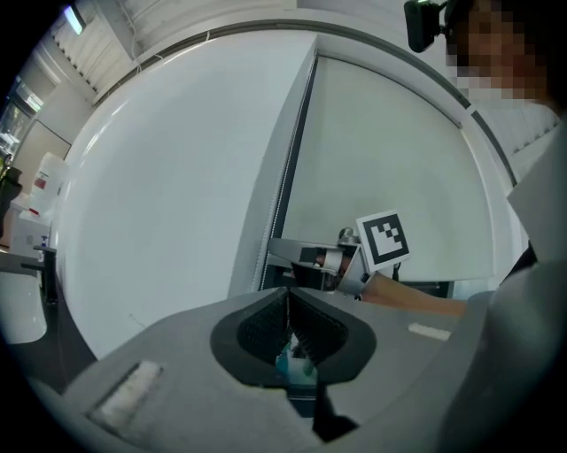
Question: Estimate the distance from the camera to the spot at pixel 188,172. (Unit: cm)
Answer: 13cm

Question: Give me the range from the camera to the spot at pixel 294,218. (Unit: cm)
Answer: 31cm

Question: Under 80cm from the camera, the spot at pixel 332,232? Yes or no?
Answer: yes

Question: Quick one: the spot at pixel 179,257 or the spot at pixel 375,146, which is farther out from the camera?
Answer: the spot at pixel 375,146

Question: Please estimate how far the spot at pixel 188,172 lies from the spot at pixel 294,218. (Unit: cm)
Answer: 23cm

